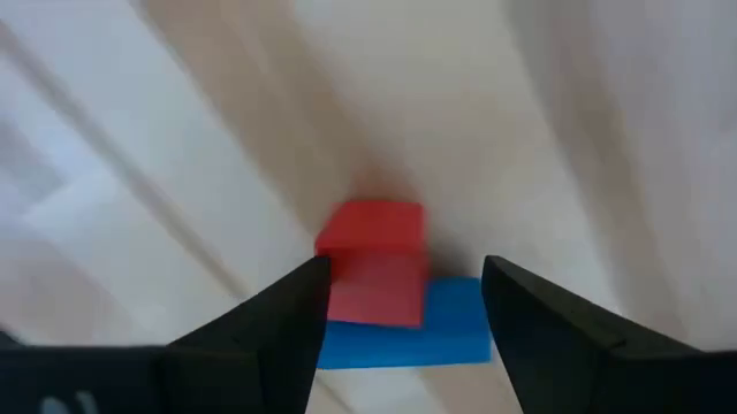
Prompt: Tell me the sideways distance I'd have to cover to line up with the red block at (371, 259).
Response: left: 1.1 cm

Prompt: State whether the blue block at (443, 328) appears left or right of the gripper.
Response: right

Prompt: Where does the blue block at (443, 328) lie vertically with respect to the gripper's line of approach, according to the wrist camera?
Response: down: 2.0 cm

